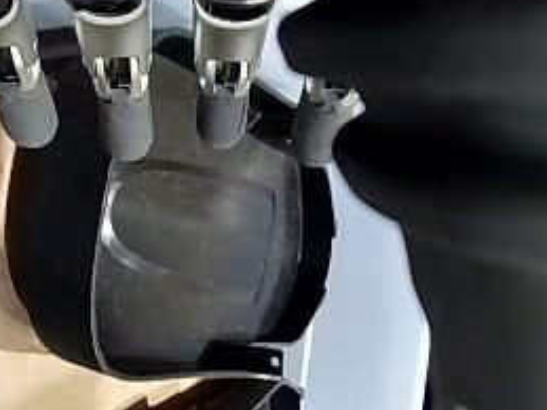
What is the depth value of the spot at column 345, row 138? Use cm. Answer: around 7.2 centimeters
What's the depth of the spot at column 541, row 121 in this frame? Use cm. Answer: around 5.8 centimeters
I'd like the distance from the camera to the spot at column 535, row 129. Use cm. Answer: around 5.9 centimeters
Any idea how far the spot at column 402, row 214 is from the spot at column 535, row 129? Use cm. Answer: around 1.5 centimeters
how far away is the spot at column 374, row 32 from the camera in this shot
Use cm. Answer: around 6.2 centimeters
